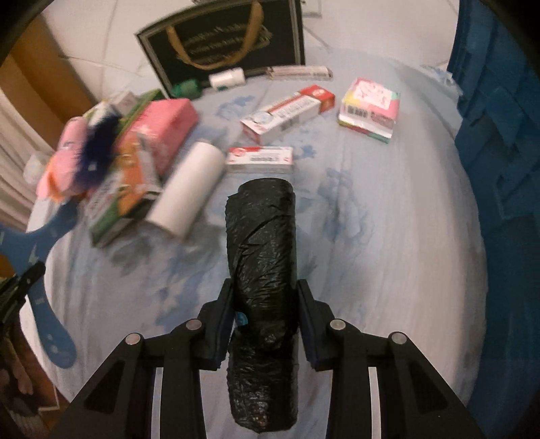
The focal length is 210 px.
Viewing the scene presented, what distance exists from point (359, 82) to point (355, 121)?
0.071 metres

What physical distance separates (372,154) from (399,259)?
0.134 metres

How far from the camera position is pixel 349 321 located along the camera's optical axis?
166 mm

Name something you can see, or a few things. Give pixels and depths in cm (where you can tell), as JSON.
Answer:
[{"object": "white paper roll", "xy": [189, 189], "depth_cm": 21.9}, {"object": "pink packet", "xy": [370, 108], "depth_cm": 20.6}, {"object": "bristles", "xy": [96, 152], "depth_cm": 19.6}, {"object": "blue-patterned cloth", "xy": [388, 236], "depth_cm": 18.8}, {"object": "blue crate", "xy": [500, 135]}, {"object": "white spool", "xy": [228, 78], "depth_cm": 30.4}]

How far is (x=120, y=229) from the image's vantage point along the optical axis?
23.3 centimetres

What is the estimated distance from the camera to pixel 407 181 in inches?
8.15

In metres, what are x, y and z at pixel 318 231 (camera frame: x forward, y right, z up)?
(0.202, 0.052, -0.001)

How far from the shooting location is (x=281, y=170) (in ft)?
0.752

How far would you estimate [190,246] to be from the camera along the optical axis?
0.716ft

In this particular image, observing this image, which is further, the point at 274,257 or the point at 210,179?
the point at 210,179

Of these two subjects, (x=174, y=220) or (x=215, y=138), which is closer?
(x=174, y=220)

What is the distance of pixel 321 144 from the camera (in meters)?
0.242

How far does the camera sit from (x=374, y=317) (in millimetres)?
162

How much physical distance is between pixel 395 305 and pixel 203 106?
40.8 centimetres

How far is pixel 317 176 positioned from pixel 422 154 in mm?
169

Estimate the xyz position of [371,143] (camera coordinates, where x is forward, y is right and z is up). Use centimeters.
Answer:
(23.4, 14.0, 11.5)

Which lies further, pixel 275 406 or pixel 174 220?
pixel 174 220

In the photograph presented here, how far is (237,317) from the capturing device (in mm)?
103
